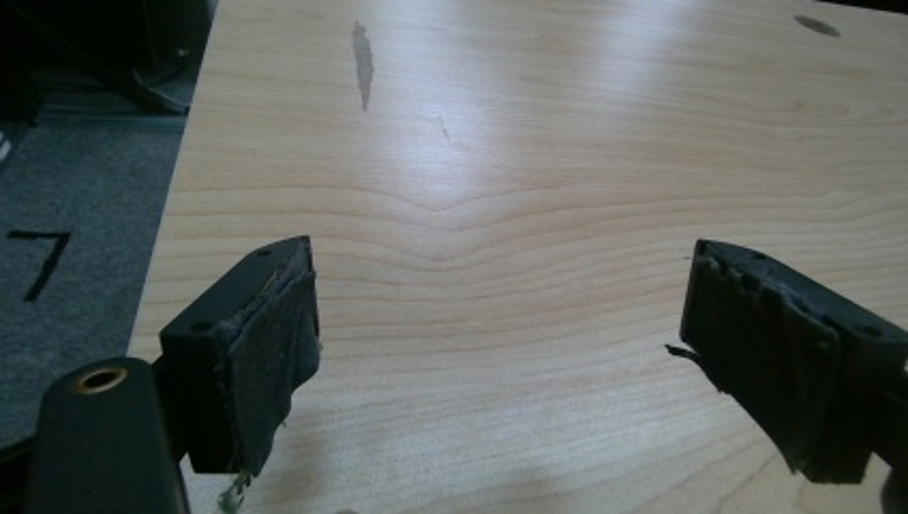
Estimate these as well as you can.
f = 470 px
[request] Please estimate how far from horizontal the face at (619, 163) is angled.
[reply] 0 deg.
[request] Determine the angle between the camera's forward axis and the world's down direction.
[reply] 43 deg.
